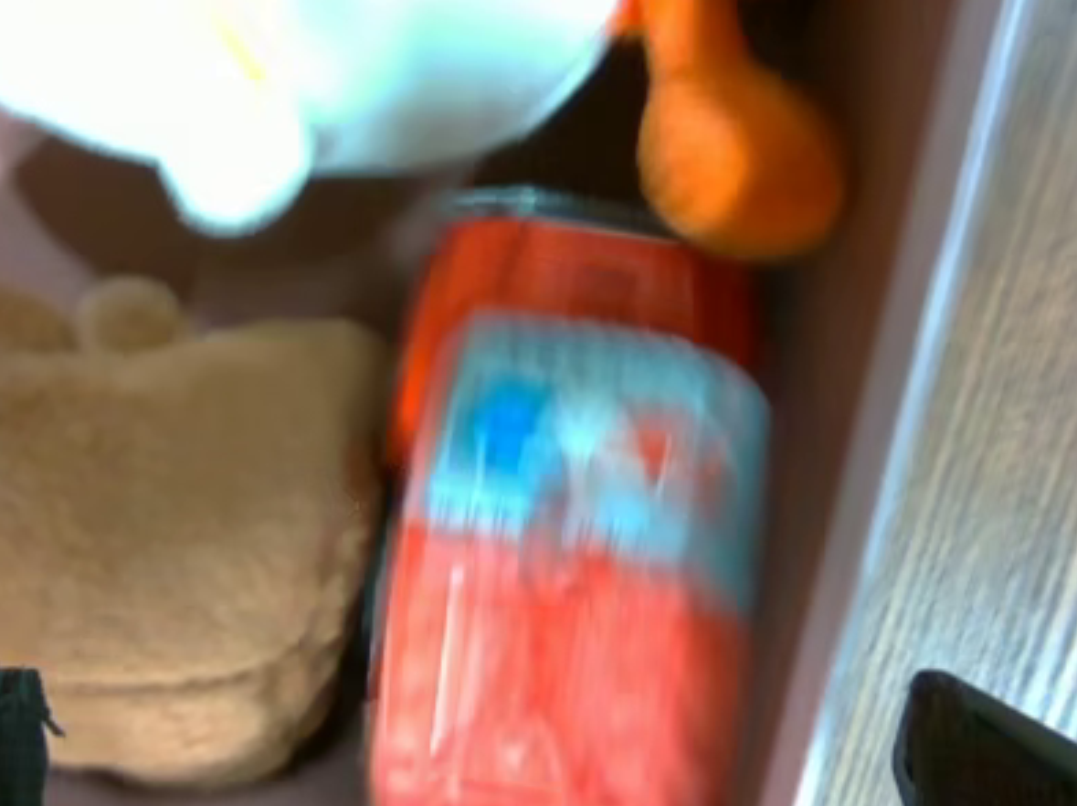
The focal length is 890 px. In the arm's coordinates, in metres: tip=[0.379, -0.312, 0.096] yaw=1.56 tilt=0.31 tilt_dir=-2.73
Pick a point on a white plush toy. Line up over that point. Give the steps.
White plush toy: at (269, 15)
Where the gripper would land: (494, 612)
Gap right in the image ≈ -0.035 m
Gap up in the image ≈ 0.081 m
Image right, in the arm's axes = (cos(yaw), sin(yaw)) = (cos(1.56), sin(1.56)) = (0.011, 1.000)
Image up, in the arm's axes = (-sin(yaw), cos(yaw)) = (-1.000, 0.011)
Move = gap right × image right + gap up × image up = -0.035 × (0.011, 1.000) + 0.081 × (-1.000, 0.011) = (-0.081, -0.034) m
New position = tip + move = (0.379, -0.312) + (-0.081, -0.034) = (0.298, -0.346) m
Length of the move = √((-0.081)² + (-0.034)²) = 0.088 m
Lined up already (within 0.02 m)? 0.088 ≥ 0.02, so no
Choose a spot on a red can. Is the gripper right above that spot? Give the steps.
Red can: at (574, 549)
Where the gripper would land: (494, 612)
Gap right in the image ≈ 0.011 m
Gap up in the image ≈ 0.009 m
Image right, in the arm's axes = (cos(yaw), sin(yaw)) = (cos(1.56), sin(1.56)) = (0.011, 1.000)
Image up, in the arm's axes = (-sin(yaw), cos(yaw)) = (-1.000, 0.011)
Move = gap right × image right + gap up × image up = 0.011 × (0.011, 1.000) + 0.009 × (-1.000, 0.011) = (-0.009, 0.011) m
New position = tip + move = (0.379, -0.312) + (-0.009, 0.011) = (0.370, -0.301) m
Length of the move = √((-0.009)² + 0.011²) = 0.014 m
Lined up (within 0.02 m)? 0.014 < 0.02, so yes
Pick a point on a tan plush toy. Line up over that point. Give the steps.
Tan plush toy: at (47, 522)
Where the gripper would land: (494, 612)
Gap right in the image ≈ -0.064 m
Gap up in the image ≈ 0.009 m
Image right, in the arm's axes = (cos(yaw), sin(yaw)) = (cos(1.56), sin(1.56)) = (0.011, 1.000)
Image up, in the arm's axes = (-sin(yaw), cos(yaw)) = (-1.000, 0.011)
Move = gap right × image right + gap up × image up = -0.064 × (0.011, 1.000) + 0.009 × (-1.000, 0.011) = (-0.010, -0.064) m
New position = tip + move = (0.379, -0.312) + (-0.010, -0.064) = (0.369, -0.376) m
Length of the move = √((-0.010)² + (-0.064)²) = 0.065 m
Lined up already (within 0.02 m)? 0.065 ≥ 0.02, so no
